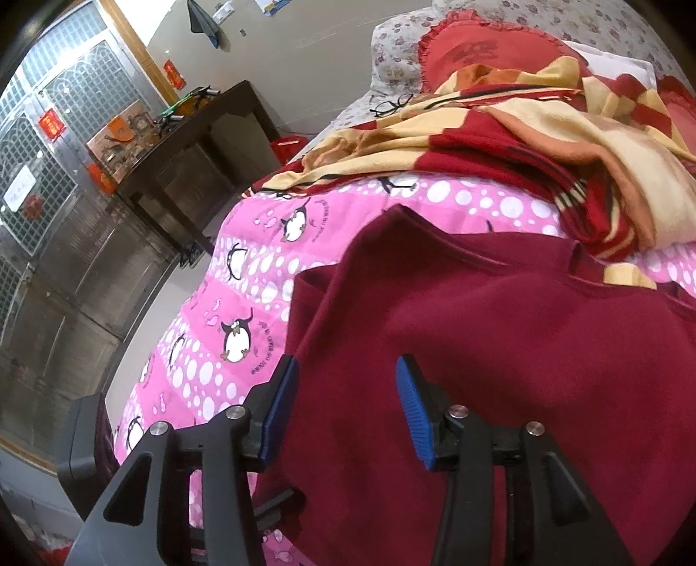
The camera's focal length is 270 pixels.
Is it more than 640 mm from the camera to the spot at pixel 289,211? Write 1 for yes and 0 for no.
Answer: 0
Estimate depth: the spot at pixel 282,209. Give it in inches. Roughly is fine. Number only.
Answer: 12
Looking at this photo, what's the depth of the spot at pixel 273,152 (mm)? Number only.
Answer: 1508
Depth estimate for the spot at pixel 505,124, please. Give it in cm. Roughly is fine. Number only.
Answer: 18
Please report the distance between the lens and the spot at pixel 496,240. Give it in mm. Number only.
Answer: 142
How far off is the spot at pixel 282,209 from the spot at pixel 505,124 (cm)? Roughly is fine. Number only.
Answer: 26
